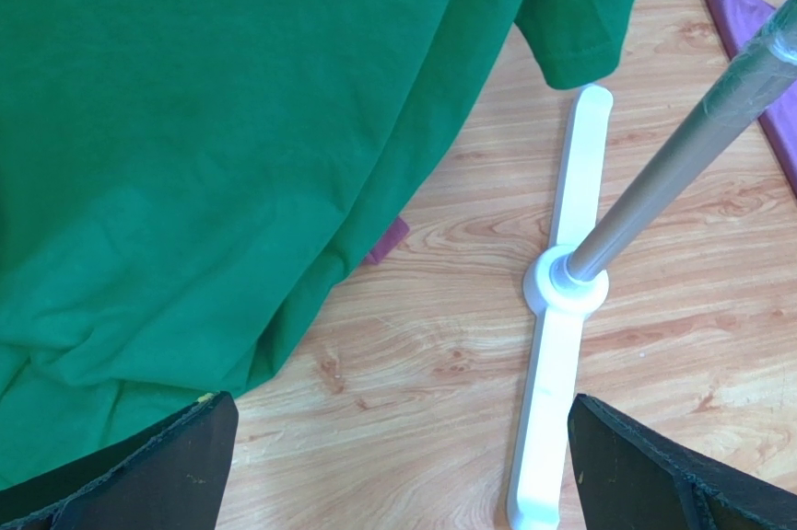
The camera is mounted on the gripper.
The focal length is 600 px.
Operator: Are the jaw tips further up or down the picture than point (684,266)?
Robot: Down
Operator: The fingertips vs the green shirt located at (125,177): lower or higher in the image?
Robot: Lower
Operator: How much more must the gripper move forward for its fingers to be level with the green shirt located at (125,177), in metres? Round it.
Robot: 0.18 metres
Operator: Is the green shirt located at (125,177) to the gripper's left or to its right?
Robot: Left
